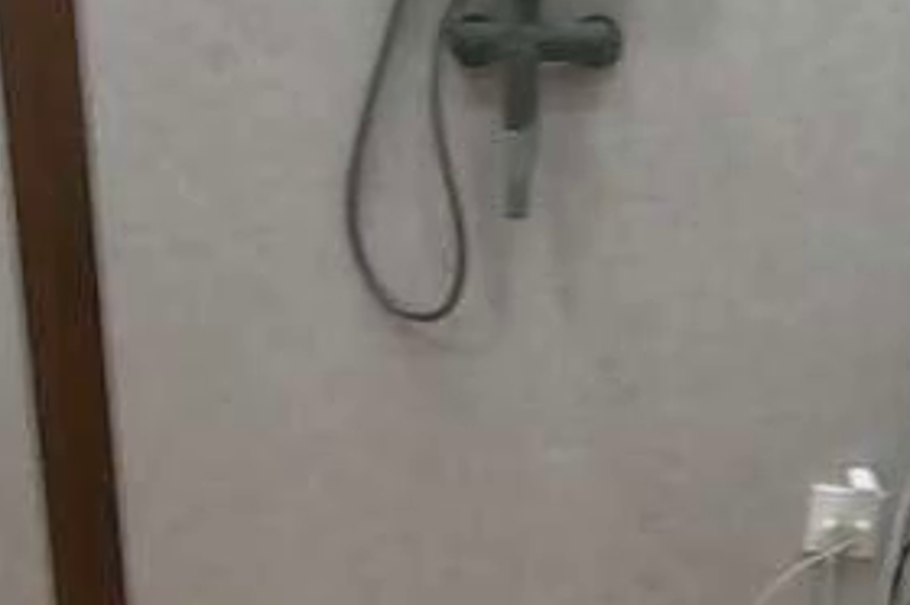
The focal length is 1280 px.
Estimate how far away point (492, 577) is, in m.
1.645
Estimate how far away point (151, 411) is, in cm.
165.2
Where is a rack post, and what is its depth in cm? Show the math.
Location: (37, 154)
Opposite edges: (10, 171), (88, 163)
Span in the image = √((88 − 10)² + (171 − 163)²) = 78 px
Real span ≈ 4.3 cm
Distance = focal length × real span / span in the image = 1280 × 4.3 / 78 = 70.6 cm
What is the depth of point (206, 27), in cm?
149.4
